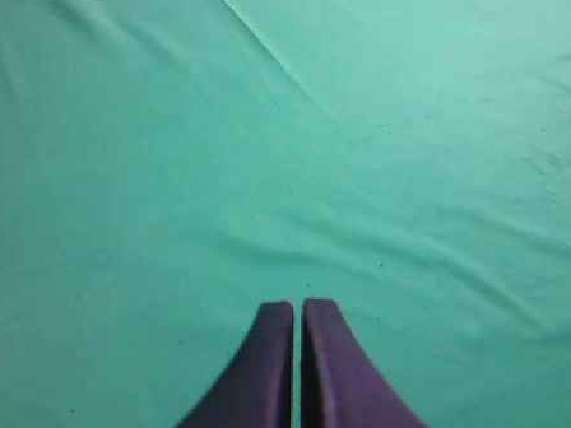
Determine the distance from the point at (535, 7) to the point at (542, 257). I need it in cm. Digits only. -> 33
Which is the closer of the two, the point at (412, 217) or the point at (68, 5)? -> point at (412, 217)
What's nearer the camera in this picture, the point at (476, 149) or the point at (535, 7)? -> point at (476, 149)
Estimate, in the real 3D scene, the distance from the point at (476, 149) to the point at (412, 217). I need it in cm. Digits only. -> 9
